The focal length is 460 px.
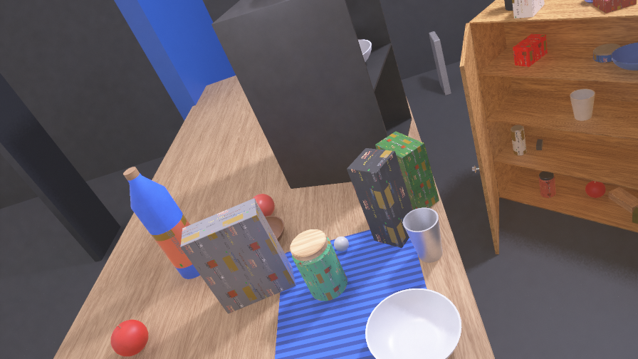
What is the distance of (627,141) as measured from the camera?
71.96 inches

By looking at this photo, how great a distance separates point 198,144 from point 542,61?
1370 millimetres

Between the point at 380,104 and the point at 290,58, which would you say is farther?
the point at 380,104

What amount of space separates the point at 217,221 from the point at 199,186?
2.107 ft

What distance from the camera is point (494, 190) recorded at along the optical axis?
2.010 metres

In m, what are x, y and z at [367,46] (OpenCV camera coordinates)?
(0.128, -0.350, 1.206)

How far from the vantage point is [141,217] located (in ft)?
3.413

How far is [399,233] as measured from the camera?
0.963 m

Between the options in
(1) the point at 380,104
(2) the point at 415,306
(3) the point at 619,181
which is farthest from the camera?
(3) the point at 619,181

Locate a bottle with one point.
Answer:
(160, 219)

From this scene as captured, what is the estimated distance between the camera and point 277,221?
1175 millimetres

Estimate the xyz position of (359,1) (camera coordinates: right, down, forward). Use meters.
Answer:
(0.108, -0.472, 1.212)

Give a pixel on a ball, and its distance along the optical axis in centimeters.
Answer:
(341,243), 101.3 centimeters

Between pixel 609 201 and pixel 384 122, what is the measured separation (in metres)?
1.186

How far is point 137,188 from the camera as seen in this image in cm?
101.8

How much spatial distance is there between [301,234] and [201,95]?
1.579 m

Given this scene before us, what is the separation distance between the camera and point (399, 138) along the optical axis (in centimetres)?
102.0

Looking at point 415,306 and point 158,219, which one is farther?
point 158,219

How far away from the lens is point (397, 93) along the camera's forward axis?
1.351m

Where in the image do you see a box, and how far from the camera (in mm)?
(413, 168), 983 mm
